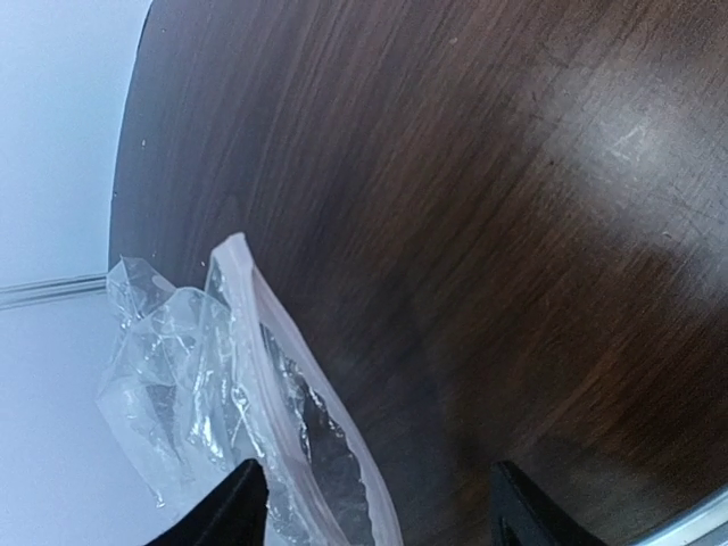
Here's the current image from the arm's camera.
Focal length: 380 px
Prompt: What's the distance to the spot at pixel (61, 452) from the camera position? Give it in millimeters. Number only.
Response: 417

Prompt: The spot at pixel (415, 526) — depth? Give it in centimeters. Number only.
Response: 16

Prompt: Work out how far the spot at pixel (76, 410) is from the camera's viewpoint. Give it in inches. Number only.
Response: 19

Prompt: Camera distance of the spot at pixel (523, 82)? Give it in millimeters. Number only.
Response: 103

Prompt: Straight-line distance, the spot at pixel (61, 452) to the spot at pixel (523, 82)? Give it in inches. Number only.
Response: 27

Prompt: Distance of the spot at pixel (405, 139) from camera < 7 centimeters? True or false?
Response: False.

